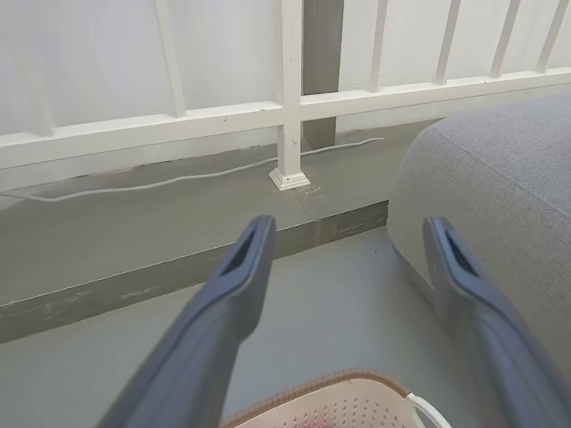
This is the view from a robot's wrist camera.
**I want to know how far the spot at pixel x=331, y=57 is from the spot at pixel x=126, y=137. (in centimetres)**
Around 52.4 cm, point to point.

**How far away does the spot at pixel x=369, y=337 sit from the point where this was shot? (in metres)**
Roughly 0.604 m.

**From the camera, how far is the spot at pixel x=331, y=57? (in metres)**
Close to 0.899 m.

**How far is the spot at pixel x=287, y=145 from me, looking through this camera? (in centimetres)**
Close to 76.5 cm.

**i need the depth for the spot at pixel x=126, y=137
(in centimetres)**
Depth: 64.1 cm.

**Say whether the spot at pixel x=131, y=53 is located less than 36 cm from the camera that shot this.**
No.

